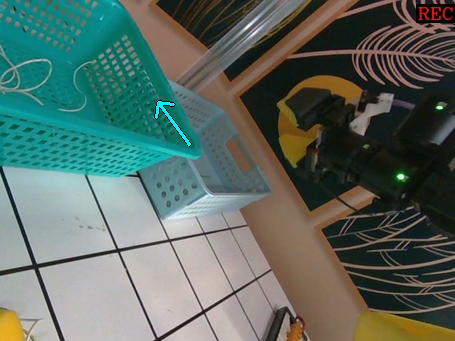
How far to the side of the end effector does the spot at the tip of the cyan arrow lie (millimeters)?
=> 33 millimetres left
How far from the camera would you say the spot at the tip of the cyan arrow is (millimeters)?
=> 425 millimetres
